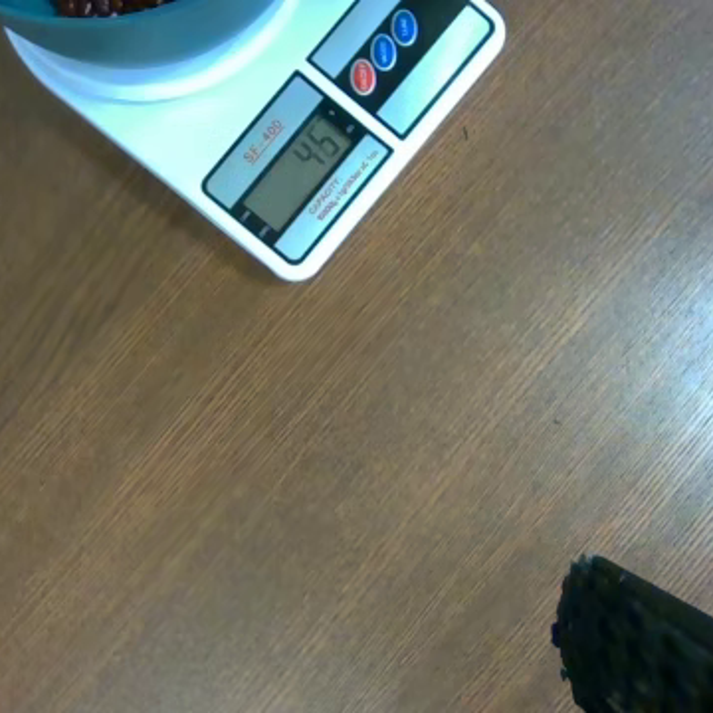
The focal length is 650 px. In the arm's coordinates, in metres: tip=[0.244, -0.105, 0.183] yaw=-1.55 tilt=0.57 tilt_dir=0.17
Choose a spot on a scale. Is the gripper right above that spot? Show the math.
Scale: at (278, 127)
Spot straight below the gripper: (311, 478)
Offset right in the picture ≈ -0.015 m
Offset up in the picture ≈ 0.154 m
Picture right, in the arm's axes = (cos(yaw), sin(yaw)) = (cos(-1.55), sin(-1.55)) = (0.021, -1.000)
Picture up, in the arm's axes = (-sin(yaw), cos(yaw)) = (1.000, 0.021)
Move = offset right × picture right + offset up × picture up = -0.015 × (0.021, -1.000) + 0.154 × (1.000, 0.021) = (0.154, 0.018) m
Target = tip + move = (0.244, -0.105) + (0.154, 0.018) = (0.398, -0.087) m
Distance to move = √(0.154² + 0.018²) = 0.155 m
Lined up (within 0.02 m)? 0.155 ≥ 0.02, so no
